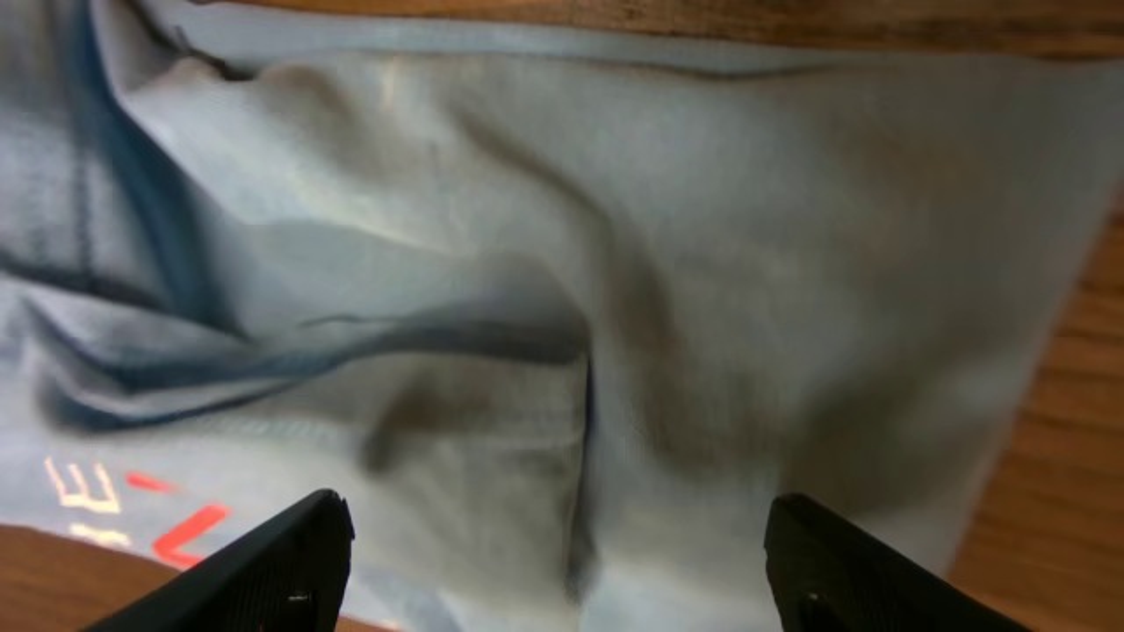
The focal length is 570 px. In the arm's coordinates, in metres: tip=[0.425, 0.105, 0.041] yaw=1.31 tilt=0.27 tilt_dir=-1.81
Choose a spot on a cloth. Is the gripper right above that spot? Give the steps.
Cloth: at (564, 287)
Where the gripper would land: (603, 398)
Gap right in the image ≈ -0.012 m
Gap up in the image ≈ 0.024 m
Image right, in the arm's axes = (cos(yaw), sin(yaw)) = (cos(1.31), sin(1.31)) = (0.258, 0.966)
Image up, in the arm's axes = (-sin(yaw), cos(yaw)) = (-0.966, 0.258)
Move = gap right × image right + gap up × image up = -0.012 × (0.258, 0.966) + 0.024 × (-0.966, 0.258) = (-0.026, -0.005) m
Goal = tip + move = (0.425, 0.105) + (-0.026, -0.005) = (0.399, 0.100) m
Length of the move = √((-0.026)² + (-0.005)²) = 0.026 m
Lined up (within 0.02 m)? 0.026 ≥ 0.02, so no
